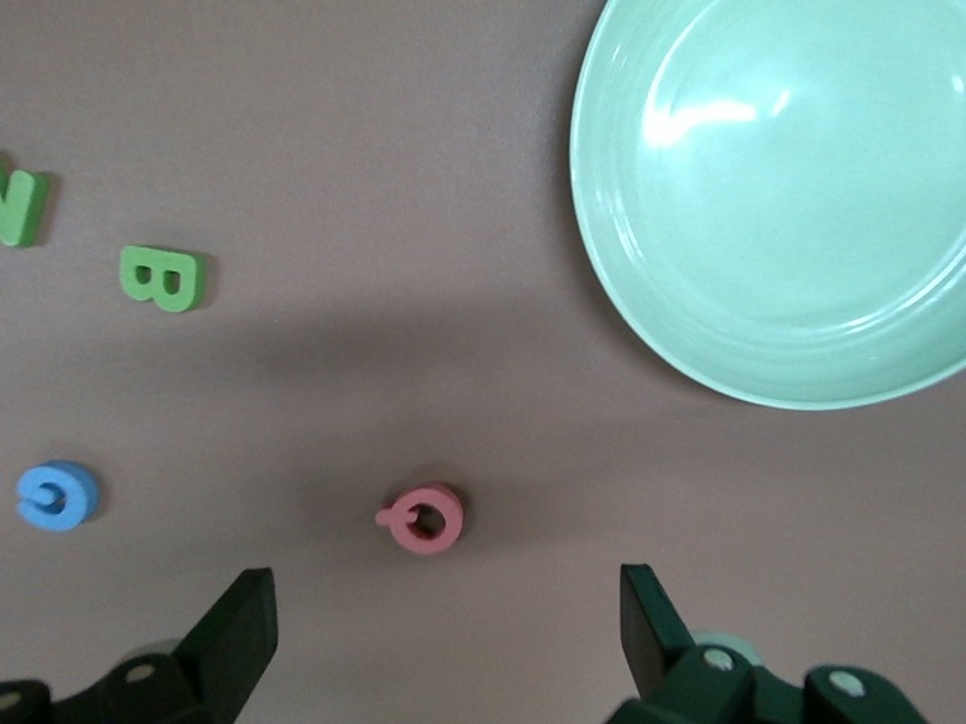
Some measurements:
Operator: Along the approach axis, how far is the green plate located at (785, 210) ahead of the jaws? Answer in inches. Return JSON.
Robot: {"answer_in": 3.2}
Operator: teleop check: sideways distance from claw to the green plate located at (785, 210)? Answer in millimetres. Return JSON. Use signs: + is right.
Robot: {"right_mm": 132}
